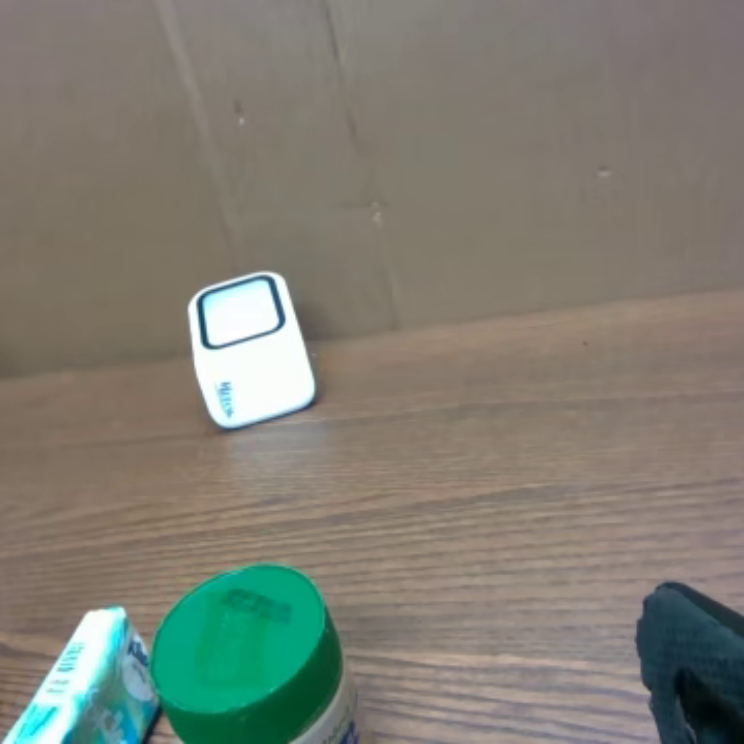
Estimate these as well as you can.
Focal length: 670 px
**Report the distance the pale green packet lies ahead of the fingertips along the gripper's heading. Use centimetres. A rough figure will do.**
Approximately 12 centimeters.

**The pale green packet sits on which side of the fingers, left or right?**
Left.

